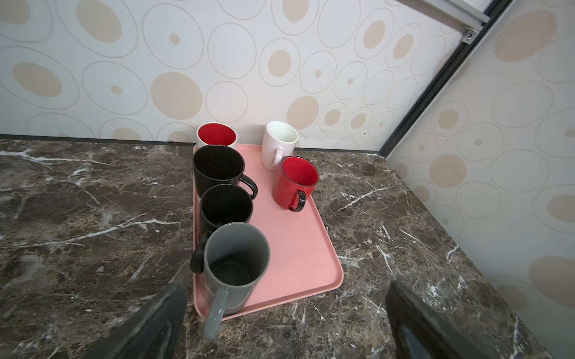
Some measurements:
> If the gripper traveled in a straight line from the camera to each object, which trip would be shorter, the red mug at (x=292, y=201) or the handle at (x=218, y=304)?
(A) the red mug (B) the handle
B
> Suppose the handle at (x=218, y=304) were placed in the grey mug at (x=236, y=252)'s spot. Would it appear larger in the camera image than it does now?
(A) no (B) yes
A
